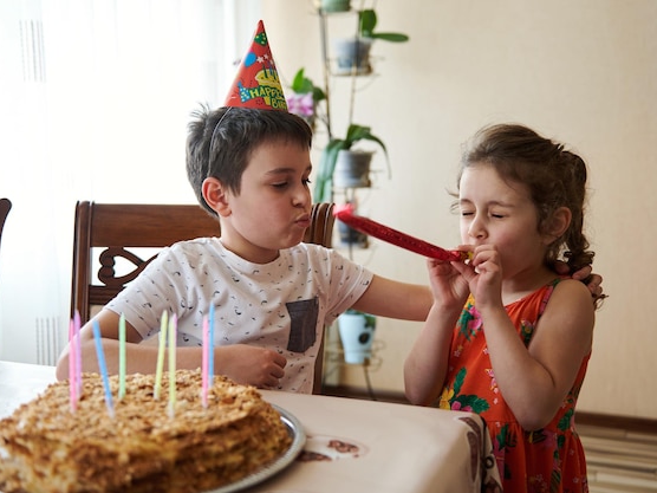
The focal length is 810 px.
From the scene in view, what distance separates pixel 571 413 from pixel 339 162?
189 centimetres

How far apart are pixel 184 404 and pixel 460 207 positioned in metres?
0.68

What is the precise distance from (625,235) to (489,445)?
238 centimetres

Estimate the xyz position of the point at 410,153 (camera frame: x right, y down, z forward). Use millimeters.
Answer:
(336, -382, 3292)

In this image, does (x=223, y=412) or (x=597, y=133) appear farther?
(x=597, y=133)

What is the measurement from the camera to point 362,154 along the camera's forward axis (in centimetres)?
299

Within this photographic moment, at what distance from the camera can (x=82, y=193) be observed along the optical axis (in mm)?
2263

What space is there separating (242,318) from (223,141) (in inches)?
11.8

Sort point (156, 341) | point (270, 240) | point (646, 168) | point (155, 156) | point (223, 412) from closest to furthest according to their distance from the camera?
point (223, 412)
point (270, 240)
point (156, 341)
point (155, 156)
point (646, 168)

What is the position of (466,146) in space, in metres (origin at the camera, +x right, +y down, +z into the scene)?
(0.23, -0.17, 1.33)

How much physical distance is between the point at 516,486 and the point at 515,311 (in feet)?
0.86

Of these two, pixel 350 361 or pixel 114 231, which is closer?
pixel 114 231

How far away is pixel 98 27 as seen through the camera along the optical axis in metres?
2.31

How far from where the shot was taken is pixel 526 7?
3082mm

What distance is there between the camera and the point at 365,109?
3348mm

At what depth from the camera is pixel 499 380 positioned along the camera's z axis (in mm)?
1130

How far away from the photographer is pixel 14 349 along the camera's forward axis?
6.96ft

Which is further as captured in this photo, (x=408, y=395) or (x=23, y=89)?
(x=23, y=89)

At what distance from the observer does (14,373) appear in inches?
43.7

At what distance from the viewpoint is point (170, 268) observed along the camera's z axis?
1.32 meters

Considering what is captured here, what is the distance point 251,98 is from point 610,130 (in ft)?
6.70

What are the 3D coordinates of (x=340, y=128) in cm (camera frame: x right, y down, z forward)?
(5, -50, 342)

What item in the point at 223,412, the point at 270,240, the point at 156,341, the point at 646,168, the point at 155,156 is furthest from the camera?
the point at 646,168
